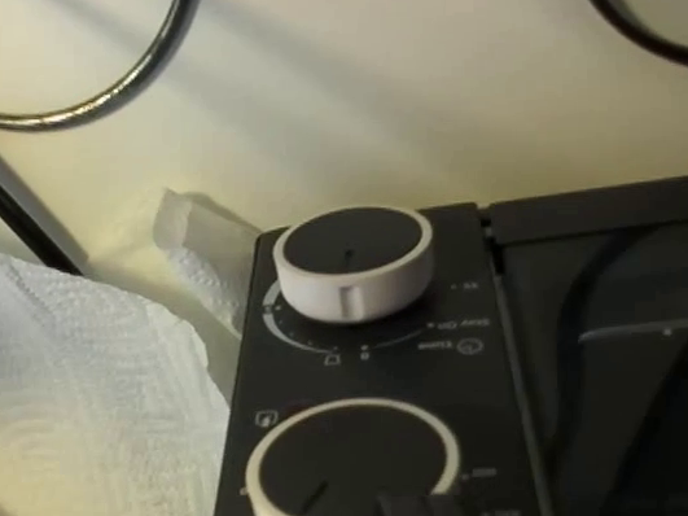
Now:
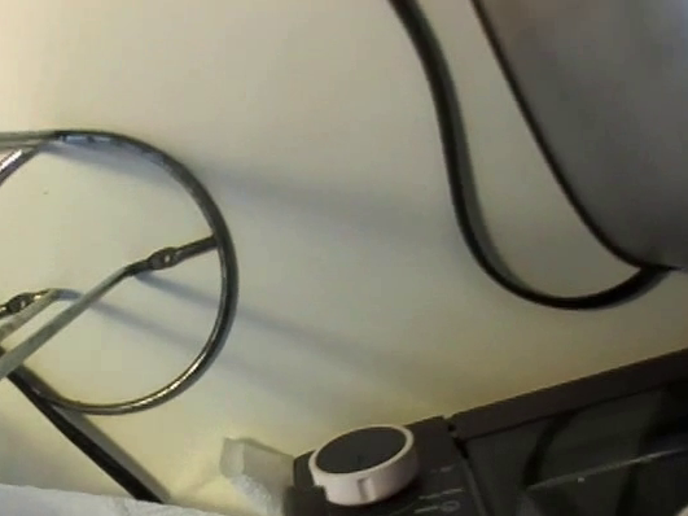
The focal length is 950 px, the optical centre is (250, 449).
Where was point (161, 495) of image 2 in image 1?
[73, 257]
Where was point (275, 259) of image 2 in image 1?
out of view
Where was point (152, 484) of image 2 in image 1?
[62, 240]
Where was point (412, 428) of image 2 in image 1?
[431, 216]
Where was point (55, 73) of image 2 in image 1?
out of view
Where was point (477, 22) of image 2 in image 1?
out of view
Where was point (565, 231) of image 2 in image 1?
out of view
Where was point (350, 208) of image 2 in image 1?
out of view
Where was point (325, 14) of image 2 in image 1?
out of view
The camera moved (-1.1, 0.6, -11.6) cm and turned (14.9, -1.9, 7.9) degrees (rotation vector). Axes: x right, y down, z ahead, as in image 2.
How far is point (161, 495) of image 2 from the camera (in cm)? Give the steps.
Same point in image 1: (73, 257)
Lens distortion: small
Without the rotation = (73, 257) rotated by (-14.9, 1.9, -7.9) degrees = (101, 530)
Shift in x = 101 − 161 = -60 px
Pixels from centre = 101 − 250 = -149 px
Depth = (focal length × move right − pixels from centre × move ahead) / shift = (950 × (-1.1) − (-149) × (-11.6)) / (-60) = (-1045 − 1728.4) / (-60) = -2773.4 / (-60) = 46.2 cm
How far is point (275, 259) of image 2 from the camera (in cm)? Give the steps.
Same point in image 1: out of view, so can't triangulate
Depth by eye ≈ 41.4 cm
